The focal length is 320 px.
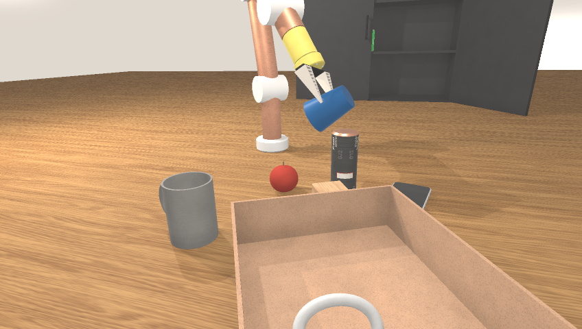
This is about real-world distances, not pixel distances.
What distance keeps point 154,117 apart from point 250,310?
1.364 metres

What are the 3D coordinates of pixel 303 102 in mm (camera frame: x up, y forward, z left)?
(365, 1884, -71)

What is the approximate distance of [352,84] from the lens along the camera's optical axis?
1.884 meters

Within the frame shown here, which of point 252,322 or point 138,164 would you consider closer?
point 252,322

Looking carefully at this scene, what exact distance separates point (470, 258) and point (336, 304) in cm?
18.9

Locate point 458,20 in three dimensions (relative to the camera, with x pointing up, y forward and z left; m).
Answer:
(0.767, 1.701, -0.887)

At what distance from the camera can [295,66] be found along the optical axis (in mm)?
699

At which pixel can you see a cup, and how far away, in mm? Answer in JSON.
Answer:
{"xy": [329, 107], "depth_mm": 670}

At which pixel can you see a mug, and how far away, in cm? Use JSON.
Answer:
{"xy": [189, 209], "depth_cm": 47.3}

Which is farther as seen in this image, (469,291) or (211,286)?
(211,286)

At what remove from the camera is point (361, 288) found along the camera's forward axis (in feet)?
1.313

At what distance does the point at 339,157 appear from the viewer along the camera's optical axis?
629 millimetres

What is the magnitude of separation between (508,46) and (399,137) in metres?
0.794

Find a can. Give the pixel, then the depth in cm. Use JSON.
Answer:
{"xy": [344, 156], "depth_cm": 62.4}

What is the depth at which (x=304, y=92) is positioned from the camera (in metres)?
1.983

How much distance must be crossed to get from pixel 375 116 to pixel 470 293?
1.150 m

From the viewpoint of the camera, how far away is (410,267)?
1.434 ft

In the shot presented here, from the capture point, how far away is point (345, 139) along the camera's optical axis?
24.11 inches

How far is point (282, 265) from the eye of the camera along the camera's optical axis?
1.466 feet

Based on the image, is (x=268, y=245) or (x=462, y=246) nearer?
(x=462, y=246)
